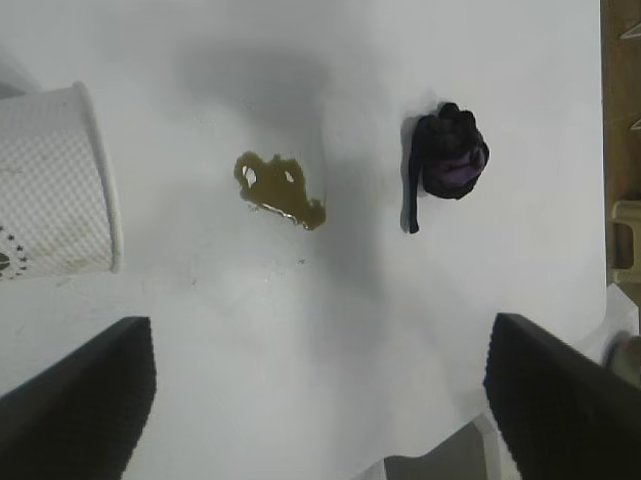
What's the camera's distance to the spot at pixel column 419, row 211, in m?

0.404 metres or so.

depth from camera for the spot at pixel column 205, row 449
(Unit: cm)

It's roughly 33.6 centimetres from the lens.

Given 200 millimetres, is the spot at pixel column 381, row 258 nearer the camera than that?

No

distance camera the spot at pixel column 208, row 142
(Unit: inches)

Roughly 11.9 inches from the viewpoint.

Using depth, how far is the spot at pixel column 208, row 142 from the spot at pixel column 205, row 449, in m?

0.190 metres or so.

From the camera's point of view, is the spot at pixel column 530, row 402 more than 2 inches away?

Yes

